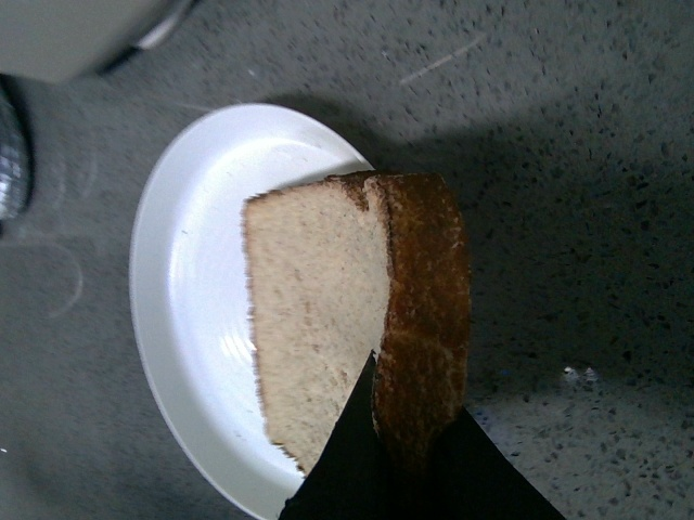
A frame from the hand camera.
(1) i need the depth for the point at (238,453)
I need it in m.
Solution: about 0.224 metres
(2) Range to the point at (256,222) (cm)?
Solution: about 18.8 centimetres
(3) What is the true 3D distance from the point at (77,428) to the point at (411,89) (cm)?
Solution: about 38.4 centimetres
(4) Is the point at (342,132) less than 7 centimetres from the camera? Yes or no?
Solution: no
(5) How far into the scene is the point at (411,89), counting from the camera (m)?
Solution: about 0.155 metres
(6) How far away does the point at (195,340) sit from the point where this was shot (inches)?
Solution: about 9.4 inches
